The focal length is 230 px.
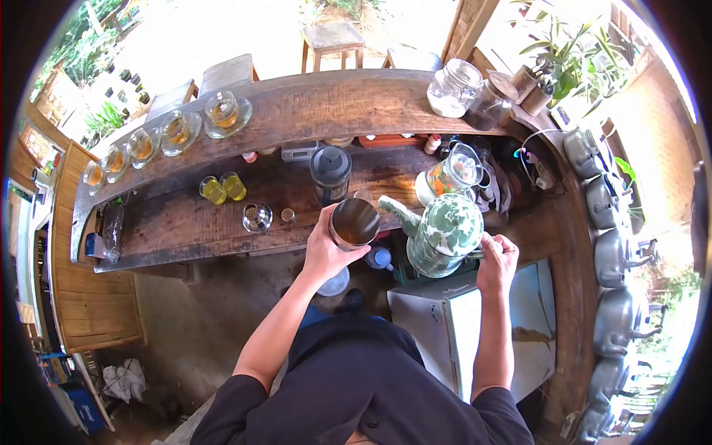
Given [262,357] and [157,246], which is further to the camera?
[157,246]

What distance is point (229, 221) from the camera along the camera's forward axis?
22.78 inches

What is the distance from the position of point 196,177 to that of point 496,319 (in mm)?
888

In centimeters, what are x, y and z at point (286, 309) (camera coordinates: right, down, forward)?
(-12.9, 15.6, 36.8)

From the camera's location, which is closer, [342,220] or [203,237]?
[342,220]

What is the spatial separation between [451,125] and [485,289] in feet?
1.458

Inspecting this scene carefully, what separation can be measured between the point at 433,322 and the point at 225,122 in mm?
890

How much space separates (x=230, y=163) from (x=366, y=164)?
0.431 meters

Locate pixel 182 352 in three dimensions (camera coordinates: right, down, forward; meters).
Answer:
(-1.438, 1.075, 1.196)

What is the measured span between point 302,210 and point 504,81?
66.0 centimetres

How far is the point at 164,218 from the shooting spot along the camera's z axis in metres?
0.553

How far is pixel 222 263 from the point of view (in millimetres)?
1362

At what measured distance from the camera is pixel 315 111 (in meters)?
0.520

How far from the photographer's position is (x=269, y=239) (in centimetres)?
57.6

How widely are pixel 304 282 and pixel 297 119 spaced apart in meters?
0.380

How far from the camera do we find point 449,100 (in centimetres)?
54.5

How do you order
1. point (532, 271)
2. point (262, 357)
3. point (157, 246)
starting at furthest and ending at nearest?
point (532, 271) → point (157, 246) → point (262, 357)

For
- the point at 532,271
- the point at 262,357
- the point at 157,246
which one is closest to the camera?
the point at 262,357

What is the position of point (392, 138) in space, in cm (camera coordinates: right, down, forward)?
(10.1, -25.5, 68.0)

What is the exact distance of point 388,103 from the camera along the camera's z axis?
0.551 metres

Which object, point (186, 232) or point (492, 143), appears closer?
point (186, 232)

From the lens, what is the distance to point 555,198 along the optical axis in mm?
656

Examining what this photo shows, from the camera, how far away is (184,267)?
49.20 inches
